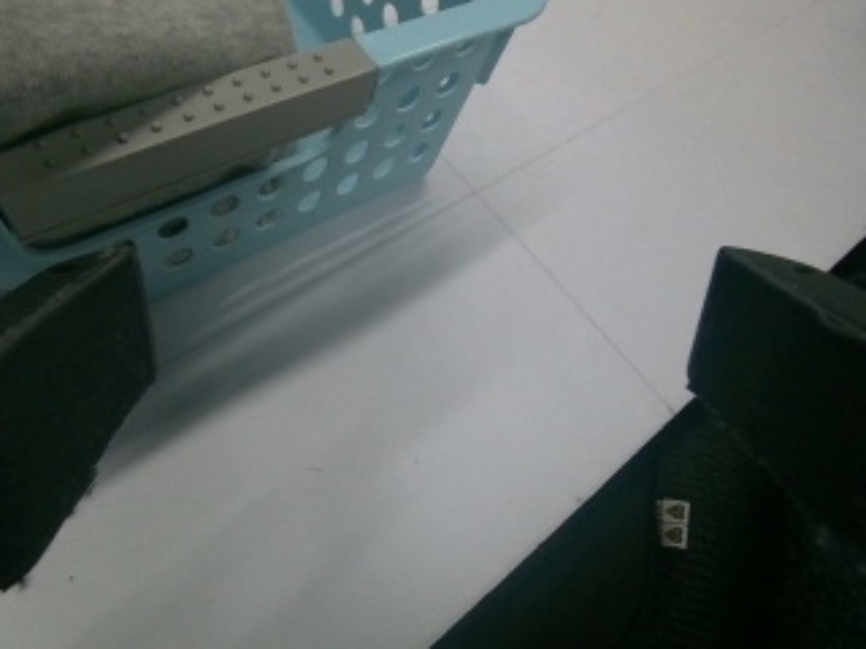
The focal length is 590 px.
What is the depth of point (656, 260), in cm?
22.8
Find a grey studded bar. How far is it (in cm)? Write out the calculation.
Pixel: (185, 139)
Opposite edges: (1, 207), (377, 70)
Span in the image = √((377 − 1)² + (207 − 70)²) = 400 px
True span ≈ 7.8 cm
Depth = focal length × true span / span in the image = 590 × 7.8 / 400 = 11.5 cm
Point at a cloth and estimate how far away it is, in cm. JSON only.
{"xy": [9, 55], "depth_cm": 9.2}
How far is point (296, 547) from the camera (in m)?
0.158
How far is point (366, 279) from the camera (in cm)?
20.0
